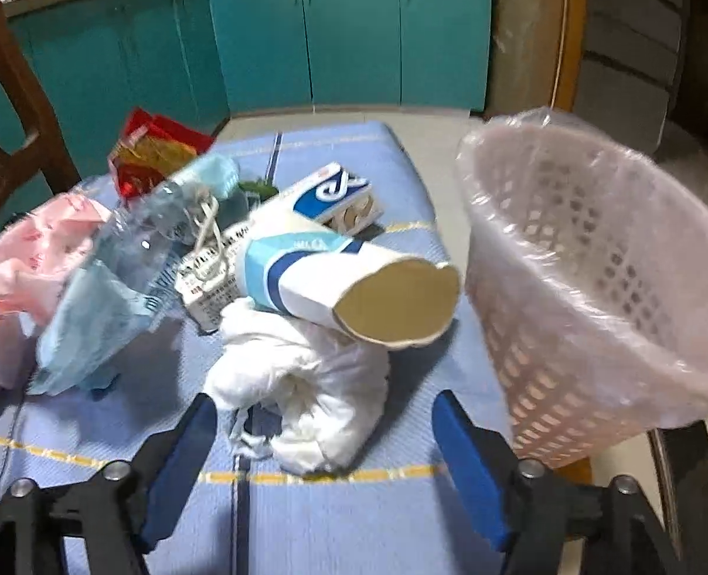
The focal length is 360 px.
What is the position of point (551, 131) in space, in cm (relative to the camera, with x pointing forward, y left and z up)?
(27.4, -18.4, 14.5)

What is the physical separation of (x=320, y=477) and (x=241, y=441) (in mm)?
39

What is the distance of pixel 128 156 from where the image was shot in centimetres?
20.3

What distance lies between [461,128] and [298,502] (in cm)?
167.7

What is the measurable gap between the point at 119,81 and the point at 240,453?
1068 millimetres

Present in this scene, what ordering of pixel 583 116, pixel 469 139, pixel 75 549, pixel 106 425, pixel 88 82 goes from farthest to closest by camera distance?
pixel 583 116 > pixel 88 82 > pixel 469 139 > pixel 106 425 > pixel 75 549

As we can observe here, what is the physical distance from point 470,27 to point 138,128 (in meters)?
1.668

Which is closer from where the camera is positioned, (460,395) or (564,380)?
(460,395)

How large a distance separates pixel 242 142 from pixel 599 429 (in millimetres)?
424

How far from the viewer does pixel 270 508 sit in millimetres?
123

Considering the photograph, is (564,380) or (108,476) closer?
(108,476)

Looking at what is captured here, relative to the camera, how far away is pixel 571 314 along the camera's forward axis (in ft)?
0.441

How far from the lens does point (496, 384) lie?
161 mm

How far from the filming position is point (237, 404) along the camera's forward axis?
127 mm

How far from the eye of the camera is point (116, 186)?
8.62 inches

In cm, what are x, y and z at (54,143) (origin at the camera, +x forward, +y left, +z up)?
(29.9, 35.6, 18.3)

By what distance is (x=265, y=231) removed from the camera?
0.155 m

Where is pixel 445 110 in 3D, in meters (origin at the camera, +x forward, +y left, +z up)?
(1.590, -0.460, 0.871)

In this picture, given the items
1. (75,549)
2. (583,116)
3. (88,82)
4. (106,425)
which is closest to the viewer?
(75,549)

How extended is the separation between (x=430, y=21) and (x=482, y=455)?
5.698ft

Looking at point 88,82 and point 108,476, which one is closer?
point 108,476

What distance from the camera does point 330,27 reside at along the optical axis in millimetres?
1300

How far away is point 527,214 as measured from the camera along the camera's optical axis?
0.332 m
